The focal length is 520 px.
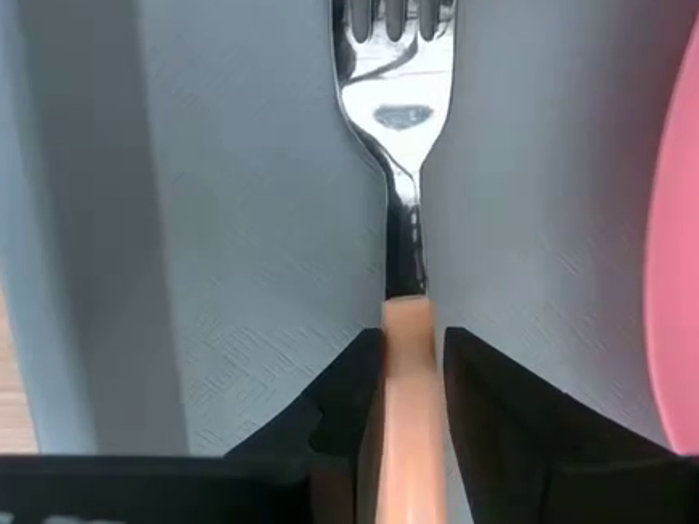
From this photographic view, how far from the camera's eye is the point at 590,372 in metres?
0.126

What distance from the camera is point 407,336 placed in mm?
108

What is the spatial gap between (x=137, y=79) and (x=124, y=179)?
0.060 ft

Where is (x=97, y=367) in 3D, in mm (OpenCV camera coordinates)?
(-51, 21, 105)

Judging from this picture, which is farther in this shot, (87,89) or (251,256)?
(251,256)

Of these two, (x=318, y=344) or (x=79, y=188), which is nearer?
(x=79, y=188)

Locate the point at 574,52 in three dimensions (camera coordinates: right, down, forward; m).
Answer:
(0.046, -0.043, 0.104)

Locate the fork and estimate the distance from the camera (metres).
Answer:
[397, 111], 0.101 metres

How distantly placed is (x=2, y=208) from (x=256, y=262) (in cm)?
4.7

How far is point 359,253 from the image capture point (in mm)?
118

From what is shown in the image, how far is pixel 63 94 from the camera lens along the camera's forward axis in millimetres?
89

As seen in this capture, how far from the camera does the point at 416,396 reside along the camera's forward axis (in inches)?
4.26

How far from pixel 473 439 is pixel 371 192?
57 mm

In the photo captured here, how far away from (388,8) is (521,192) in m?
0.047

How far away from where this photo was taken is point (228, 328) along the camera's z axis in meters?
0.115

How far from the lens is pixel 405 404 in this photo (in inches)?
4.26

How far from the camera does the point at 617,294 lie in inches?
4.76

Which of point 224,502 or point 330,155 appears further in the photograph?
point 330,155
